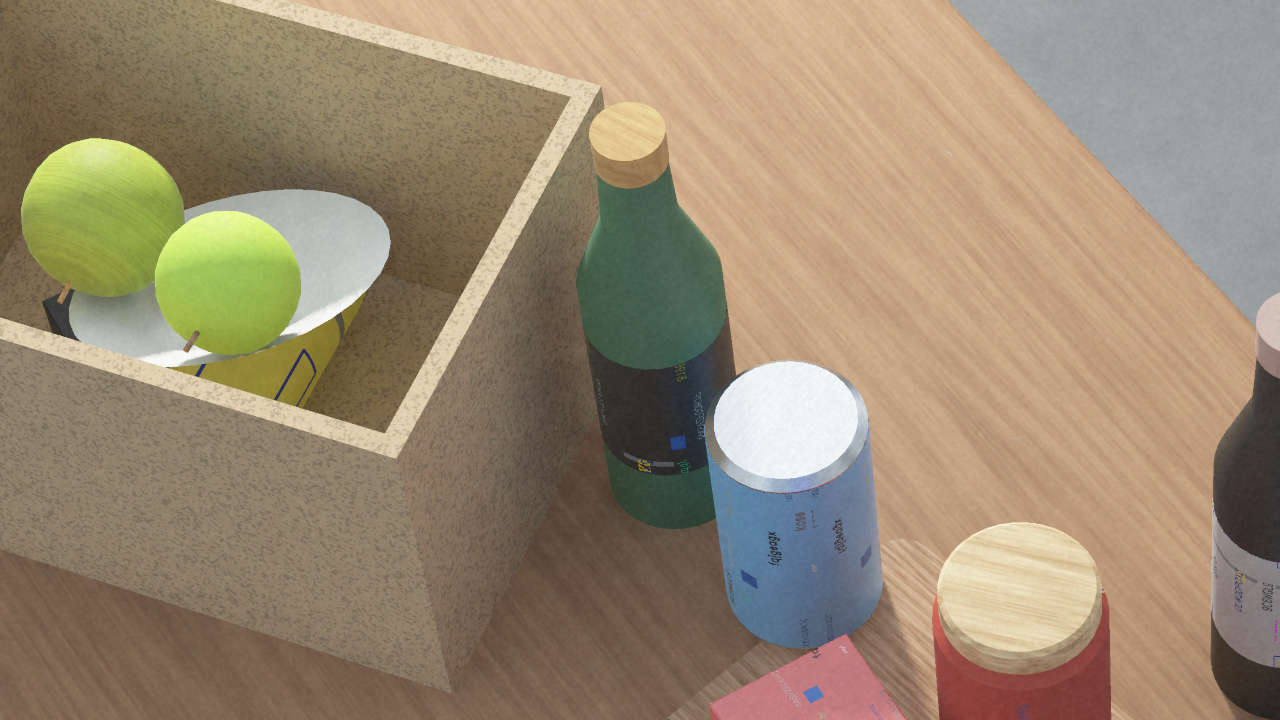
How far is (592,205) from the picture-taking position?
187.3 centimetres

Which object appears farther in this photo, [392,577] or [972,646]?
[392,577]

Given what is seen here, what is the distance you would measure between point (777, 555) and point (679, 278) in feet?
0.39

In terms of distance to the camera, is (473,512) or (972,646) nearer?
(972,646)

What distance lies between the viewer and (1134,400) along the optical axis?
1932 mm

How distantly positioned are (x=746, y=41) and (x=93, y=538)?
401mm

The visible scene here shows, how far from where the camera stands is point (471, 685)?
1.88m

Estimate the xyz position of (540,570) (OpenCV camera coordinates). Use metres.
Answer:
(-0.042, 0.090, 1.908)

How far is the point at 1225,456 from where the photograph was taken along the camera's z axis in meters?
1.73

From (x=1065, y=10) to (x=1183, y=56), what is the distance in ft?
0.30

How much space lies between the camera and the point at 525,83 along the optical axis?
1848 mm

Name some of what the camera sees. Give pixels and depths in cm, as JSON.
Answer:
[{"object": "can", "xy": [795, 502], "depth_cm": 178.1}]

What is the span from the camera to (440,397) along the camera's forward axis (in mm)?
1766

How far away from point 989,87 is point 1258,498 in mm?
382

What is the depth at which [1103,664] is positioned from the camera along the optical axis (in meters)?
1.74

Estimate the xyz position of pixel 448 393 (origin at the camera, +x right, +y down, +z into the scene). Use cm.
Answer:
(-7.6, 1.3, 177.3)

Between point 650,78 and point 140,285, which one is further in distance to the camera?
point 650,78

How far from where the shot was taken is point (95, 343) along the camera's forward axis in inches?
73.56
